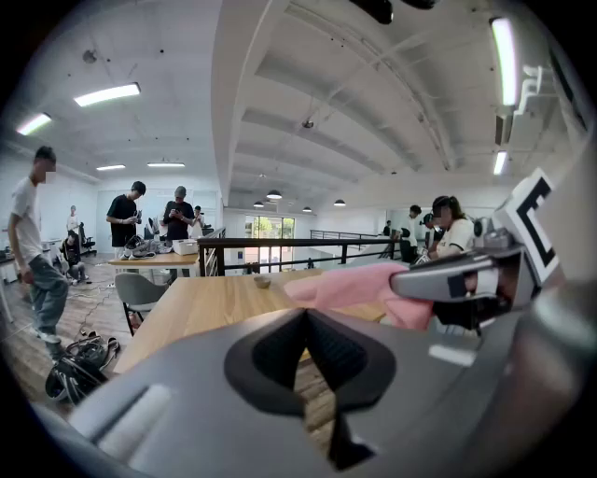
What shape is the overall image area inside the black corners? It is roughly circular, like a fisheye view.
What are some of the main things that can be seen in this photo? Wooden tables, a pink cloth, people, a chair, a railing, a gripper
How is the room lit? It is brightly lit by white ceiling lights, with some daylight coming through the windows at the back.
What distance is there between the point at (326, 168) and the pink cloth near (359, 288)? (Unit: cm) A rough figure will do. Approximately 660 cm.
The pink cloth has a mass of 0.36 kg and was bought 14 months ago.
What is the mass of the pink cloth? 0.36 kg
